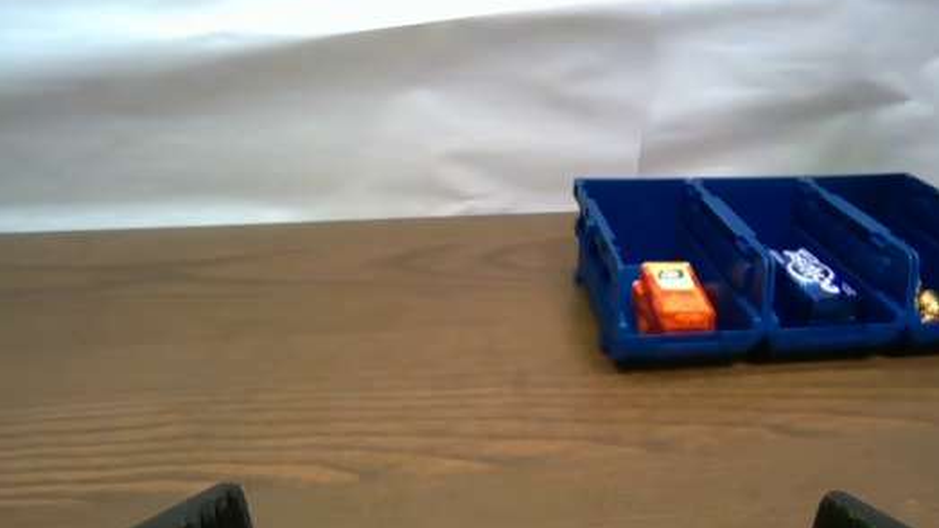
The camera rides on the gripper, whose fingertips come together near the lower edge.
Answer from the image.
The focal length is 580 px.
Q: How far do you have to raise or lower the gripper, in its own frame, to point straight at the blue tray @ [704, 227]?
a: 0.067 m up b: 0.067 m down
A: b: 0.067 m down
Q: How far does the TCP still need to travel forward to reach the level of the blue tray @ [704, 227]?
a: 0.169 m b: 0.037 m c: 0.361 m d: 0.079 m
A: c: 0.361 m
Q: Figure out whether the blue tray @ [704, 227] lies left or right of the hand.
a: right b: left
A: a: right
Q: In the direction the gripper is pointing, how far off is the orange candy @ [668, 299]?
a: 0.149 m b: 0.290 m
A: b: 0.290 m
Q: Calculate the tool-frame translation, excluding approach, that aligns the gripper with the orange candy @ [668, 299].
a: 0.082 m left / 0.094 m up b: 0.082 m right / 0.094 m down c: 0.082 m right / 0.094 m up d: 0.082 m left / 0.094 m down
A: b: 0.082 m right / 0.094 m down
